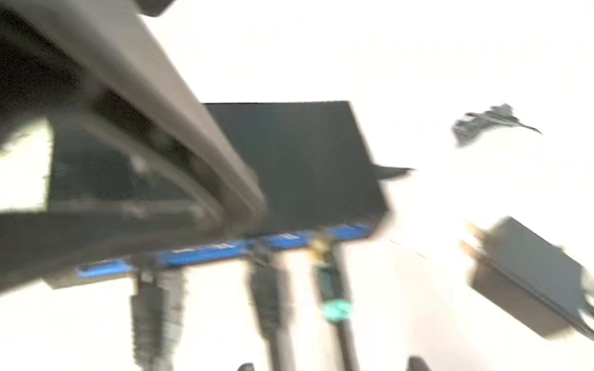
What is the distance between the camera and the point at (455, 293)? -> The range from the camera to the point at (455, 293) is 8.4 inches.
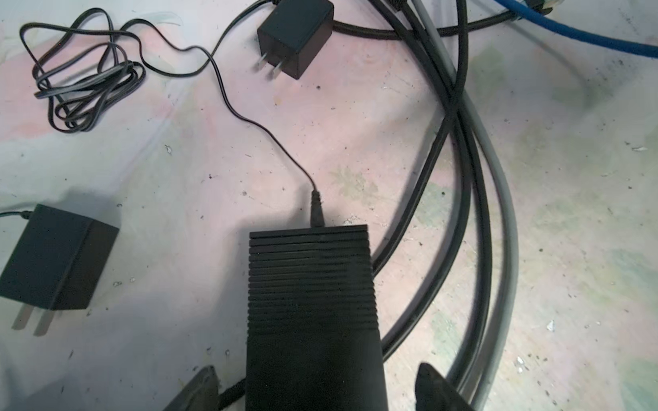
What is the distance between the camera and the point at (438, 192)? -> The range from the camera to the point at (438, 192) is 7.6 inches.
